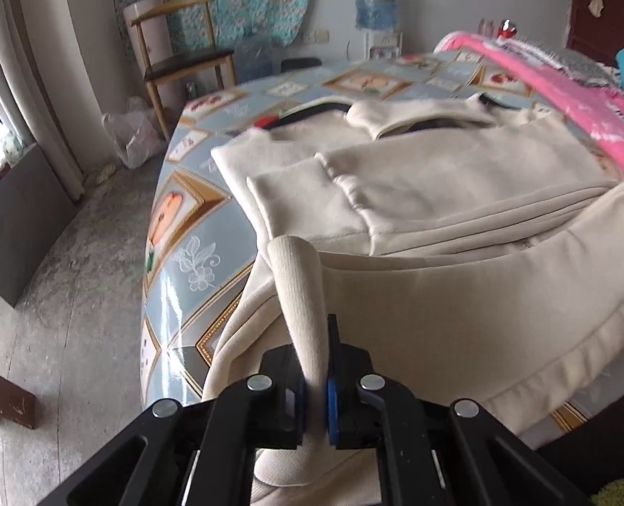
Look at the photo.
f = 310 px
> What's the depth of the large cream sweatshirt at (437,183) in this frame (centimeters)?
25.7 centimetres.
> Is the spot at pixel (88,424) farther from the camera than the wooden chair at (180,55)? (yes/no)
No.
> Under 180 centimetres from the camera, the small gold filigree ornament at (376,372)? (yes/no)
I can't spot any small gold filigree ornament.
